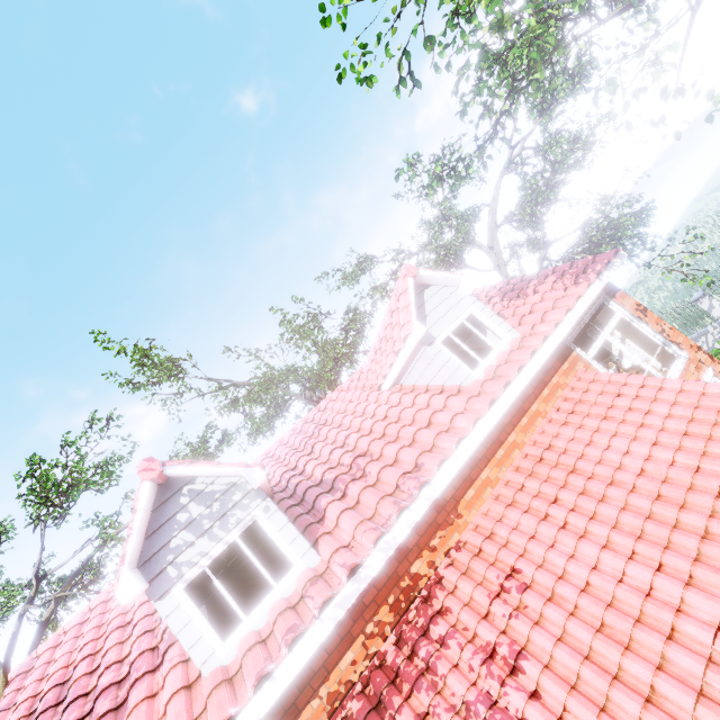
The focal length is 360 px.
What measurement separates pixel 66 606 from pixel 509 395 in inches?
913

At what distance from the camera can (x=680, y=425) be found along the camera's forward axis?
570 cm

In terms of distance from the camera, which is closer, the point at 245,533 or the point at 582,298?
the point at 245,533

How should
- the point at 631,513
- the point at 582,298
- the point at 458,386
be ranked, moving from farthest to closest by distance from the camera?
the point at 582,298 > the point at 458,386 > the point at 631,513

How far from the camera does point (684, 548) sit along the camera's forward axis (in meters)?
4.42

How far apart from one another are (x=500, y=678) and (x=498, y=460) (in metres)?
3.16

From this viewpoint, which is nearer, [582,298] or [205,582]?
[205,582]

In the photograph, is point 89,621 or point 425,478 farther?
point 89,621

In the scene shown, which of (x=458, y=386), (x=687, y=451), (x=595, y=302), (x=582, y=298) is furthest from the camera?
(x=595, y=302)

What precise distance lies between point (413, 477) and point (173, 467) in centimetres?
360

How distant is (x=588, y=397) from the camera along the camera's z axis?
7.02 metres

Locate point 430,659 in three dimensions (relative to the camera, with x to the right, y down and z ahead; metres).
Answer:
(0.90, 3.85, 4.62)

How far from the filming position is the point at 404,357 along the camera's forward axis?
26.0 ft

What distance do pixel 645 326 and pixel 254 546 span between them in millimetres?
9788

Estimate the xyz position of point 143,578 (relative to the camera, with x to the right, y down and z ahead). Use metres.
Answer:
(-2.93, 2.96, 4.86)

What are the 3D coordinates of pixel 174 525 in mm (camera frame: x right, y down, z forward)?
(-2693, 2415, 5238)

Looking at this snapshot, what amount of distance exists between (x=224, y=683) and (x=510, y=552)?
13.4 feet

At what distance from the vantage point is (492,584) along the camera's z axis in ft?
16.6

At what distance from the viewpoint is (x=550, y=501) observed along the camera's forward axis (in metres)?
5.68

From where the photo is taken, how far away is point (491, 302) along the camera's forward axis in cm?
1077

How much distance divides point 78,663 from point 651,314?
46.4 feet

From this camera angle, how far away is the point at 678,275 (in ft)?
85.0

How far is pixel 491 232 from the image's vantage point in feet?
60.7
